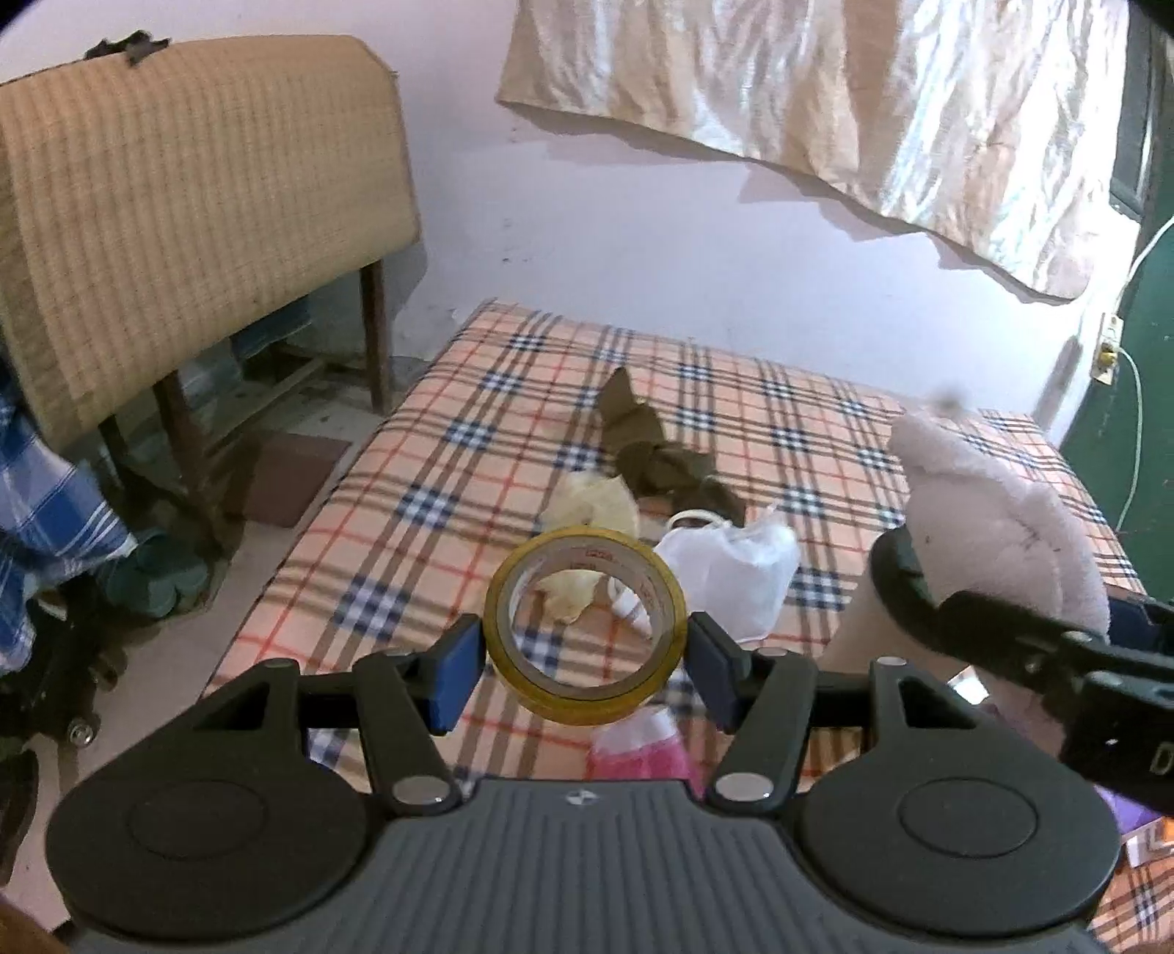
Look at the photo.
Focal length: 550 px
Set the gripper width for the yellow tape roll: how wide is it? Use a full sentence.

The real width of the yellow tape roll is roughly 0.054 m.

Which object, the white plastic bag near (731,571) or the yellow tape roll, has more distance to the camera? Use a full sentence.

As for the white plastic bag near (731,571) and the yellow tape roll, the farther away is the white plastic bag.

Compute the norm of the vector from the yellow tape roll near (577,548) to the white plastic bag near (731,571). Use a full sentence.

The estimated distance from the white plastic bag near (731,571) to the yellow tape roll near (577,548) is 0.195 m.

